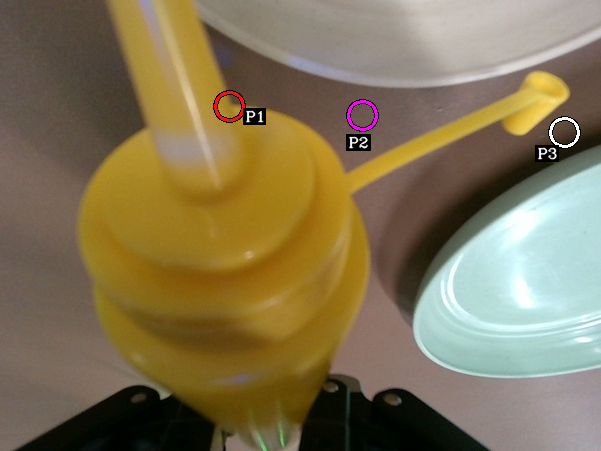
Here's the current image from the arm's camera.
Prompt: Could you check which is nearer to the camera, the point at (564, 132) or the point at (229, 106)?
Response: the point at (229, 106)

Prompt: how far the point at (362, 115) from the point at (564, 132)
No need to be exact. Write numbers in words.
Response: nine centimetres

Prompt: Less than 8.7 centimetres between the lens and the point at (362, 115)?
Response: no

